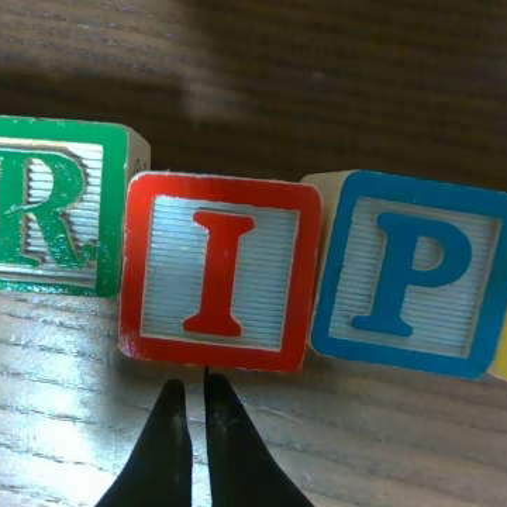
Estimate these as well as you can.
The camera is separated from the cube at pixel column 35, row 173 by 7 centimetres.
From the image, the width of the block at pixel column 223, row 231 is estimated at 3 centimetres.
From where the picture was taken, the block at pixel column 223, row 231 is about 7 centimetres away.
